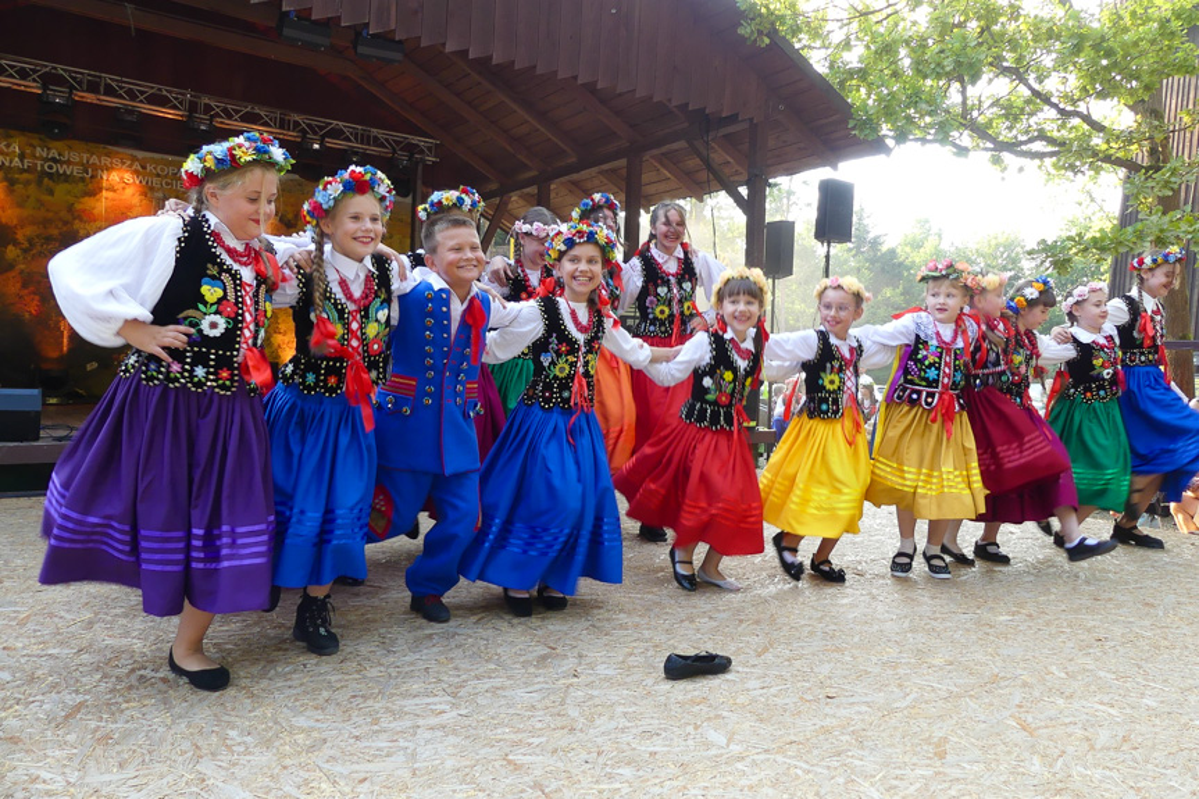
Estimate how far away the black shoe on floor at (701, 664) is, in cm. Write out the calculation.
Endpoints: (663, 666), (731, 665)
Real size ≈ 22.6 cm
Size in pixels = √((731 − 663)² + (666 − 665)²) = 68 px
Focal length ≈ 840 px
Distance from the camera = focal length × real size / size in pixels = 840 × 22.6 / 68 = 279.2 cm
